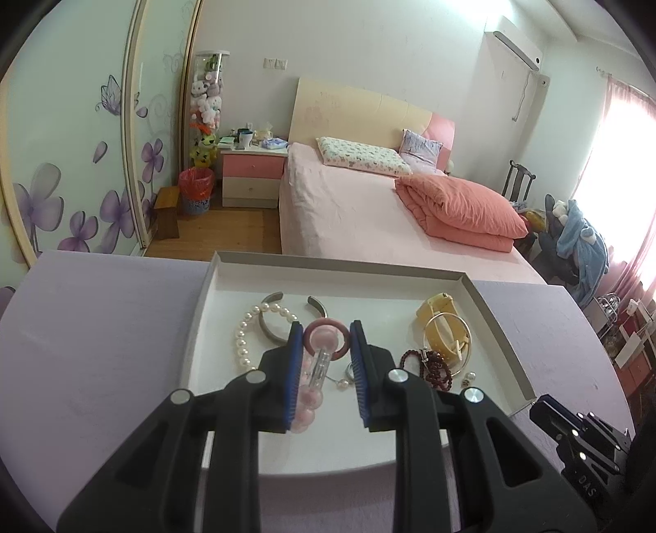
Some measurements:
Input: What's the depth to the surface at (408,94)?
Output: around 1.73 m
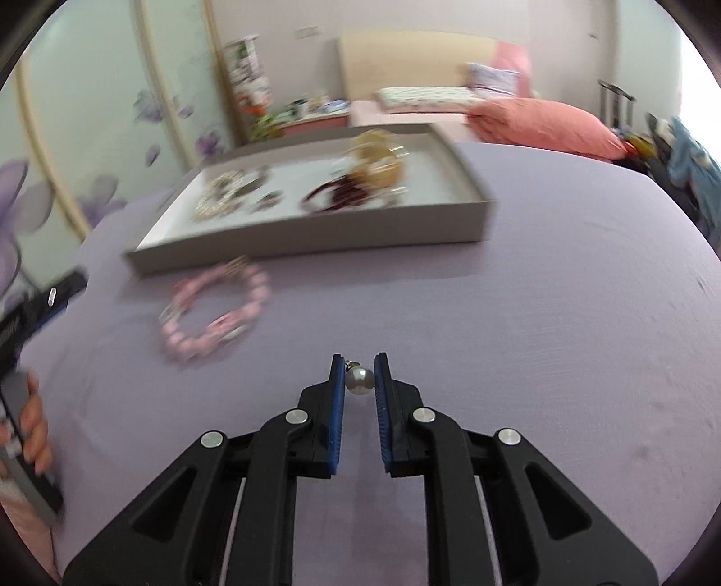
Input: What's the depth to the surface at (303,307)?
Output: around 0.17 m
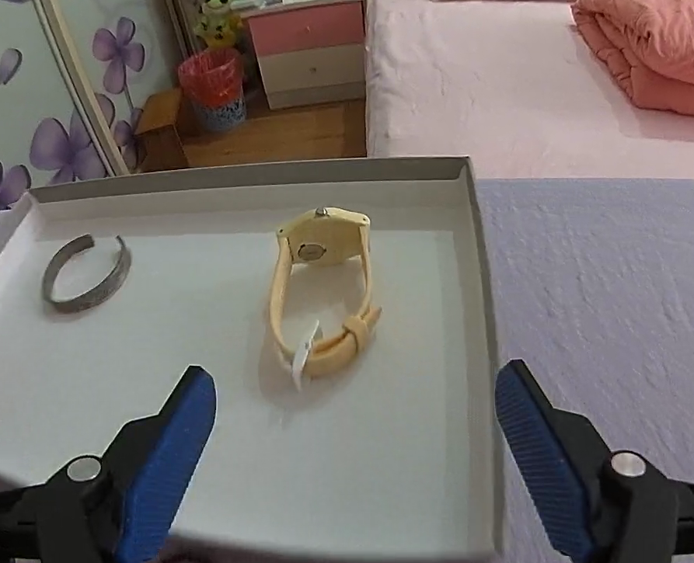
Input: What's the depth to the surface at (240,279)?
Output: around 0.26 m
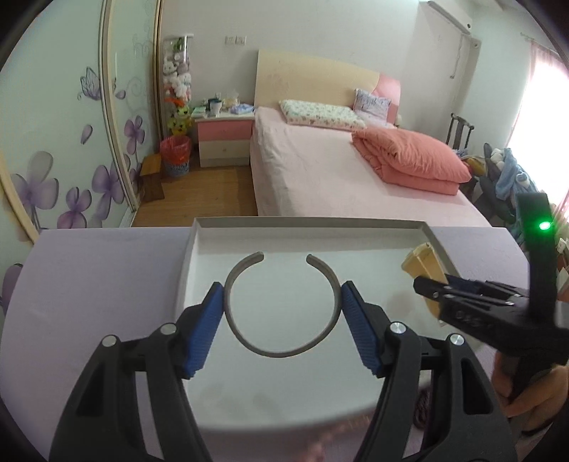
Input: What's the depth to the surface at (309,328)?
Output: around 0.20 m
